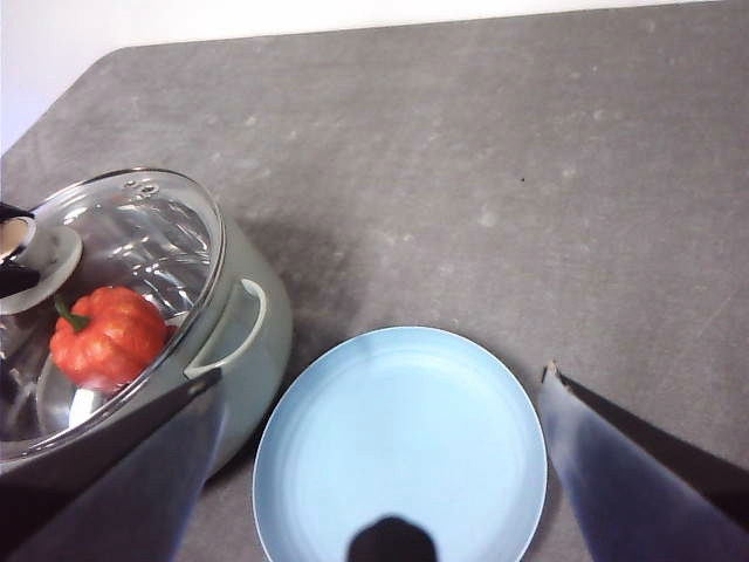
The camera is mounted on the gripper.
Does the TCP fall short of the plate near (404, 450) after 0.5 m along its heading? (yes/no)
No
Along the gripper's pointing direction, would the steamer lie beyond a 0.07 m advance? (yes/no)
Yes
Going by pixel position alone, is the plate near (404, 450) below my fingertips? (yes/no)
Yes
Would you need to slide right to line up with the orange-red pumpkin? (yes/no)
No
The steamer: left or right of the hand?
Left
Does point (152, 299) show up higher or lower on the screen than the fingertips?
Higher
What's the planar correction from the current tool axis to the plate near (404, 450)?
0.015 m right, 0.177 m down
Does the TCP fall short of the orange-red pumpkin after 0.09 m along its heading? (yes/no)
Yes
